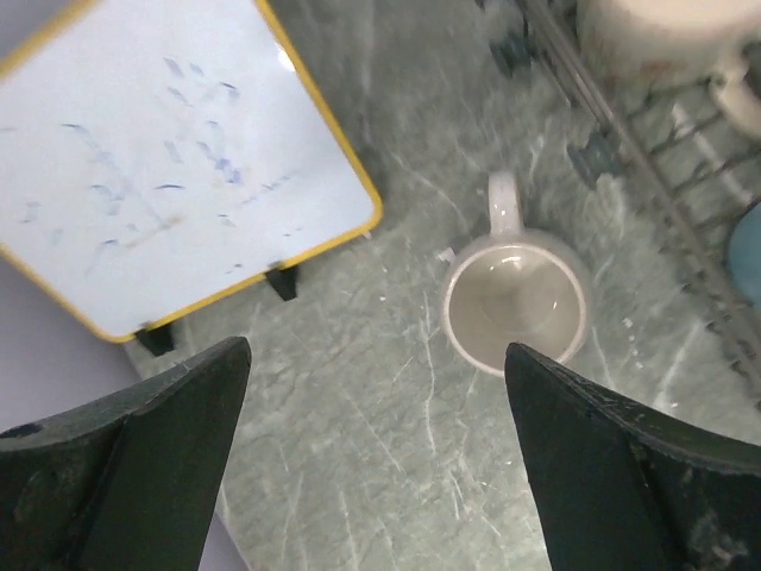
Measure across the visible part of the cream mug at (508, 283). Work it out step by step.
Actual size ≈ 8.5 cm
Endpoints: (446, 333), (561, 242)
Size in the image = √((561 − 446)² + (333 − 242)²) = 147 px
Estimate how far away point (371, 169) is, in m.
0.37
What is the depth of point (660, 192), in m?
0.31
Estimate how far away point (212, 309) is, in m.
0.43
